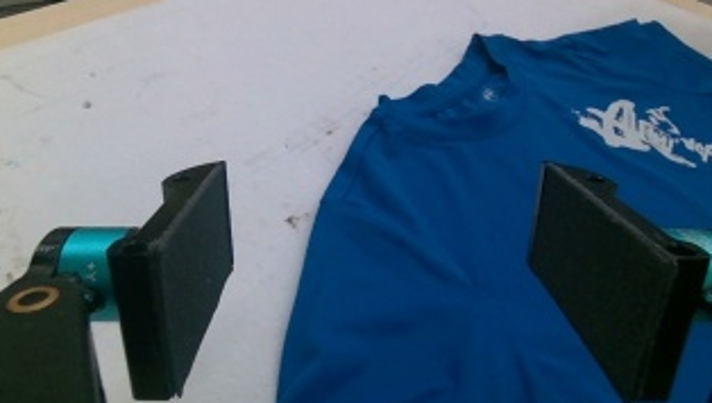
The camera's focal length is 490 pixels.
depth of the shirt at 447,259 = 24.3 cm
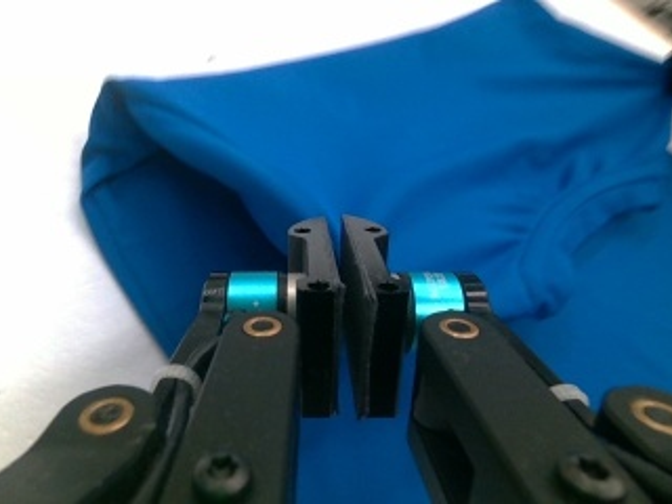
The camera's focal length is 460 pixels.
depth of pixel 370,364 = 8.9 cm
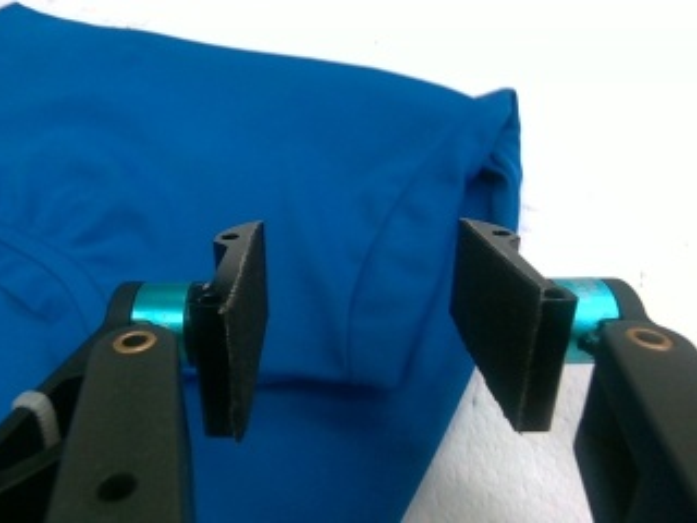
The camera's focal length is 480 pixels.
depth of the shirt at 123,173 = 19.2 cm
